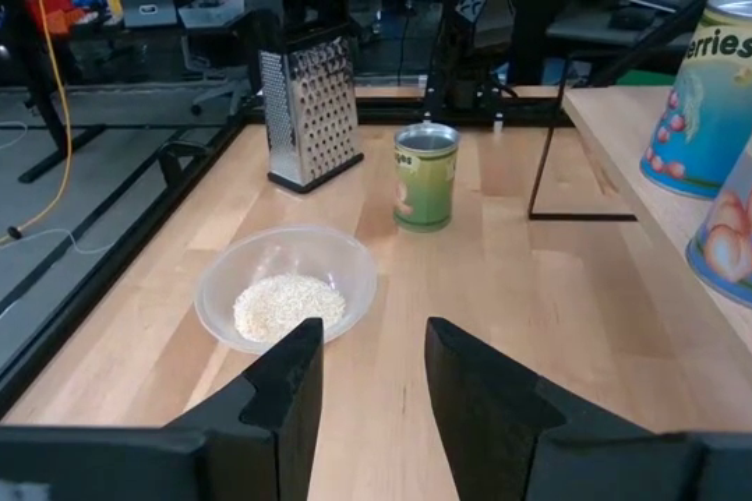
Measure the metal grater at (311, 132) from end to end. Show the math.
Actual size ≈ 17.0 cm
Endpoints: (302, 49), (317, 186)
Apparent size = √((317 - 302)² + (186 - 49)²) = 138 px
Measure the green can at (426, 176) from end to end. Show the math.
Actual size ≈ 11.7 cm
Endpoints: (425, 231), (427, 123)
Apparent size = √((427 - 425)² + (231 - 123)²) = 108 px
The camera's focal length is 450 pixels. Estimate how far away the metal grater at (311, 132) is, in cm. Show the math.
Depth = focal length × actual size / apparent size = 450 × 17.0 / 138 = 55.4 cm
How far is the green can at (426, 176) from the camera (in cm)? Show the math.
Depth = focal length × actual size / apparent size = 450 × 11.7 / 108 = 48.8 cm
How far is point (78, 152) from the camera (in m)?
2.878
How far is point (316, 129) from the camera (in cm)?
56.8
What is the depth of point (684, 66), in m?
0.258
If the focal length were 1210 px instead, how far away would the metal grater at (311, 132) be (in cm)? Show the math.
Depth = focal length × actual size / apparent size = 1210 × 17.0 / 138 = 149.1 cm
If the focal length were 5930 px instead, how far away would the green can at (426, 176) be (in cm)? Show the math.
Depth = focal length × actual size / apparent size = 5930 × 11.7 / 108 = 642.4 cm
